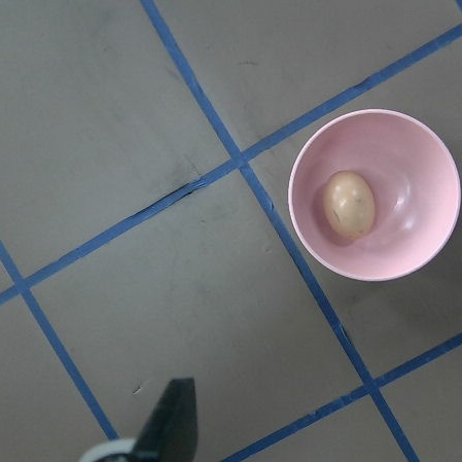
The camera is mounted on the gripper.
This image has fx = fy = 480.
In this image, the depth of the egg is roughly 39.1cm.
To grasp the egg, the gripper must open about 4.3cm.
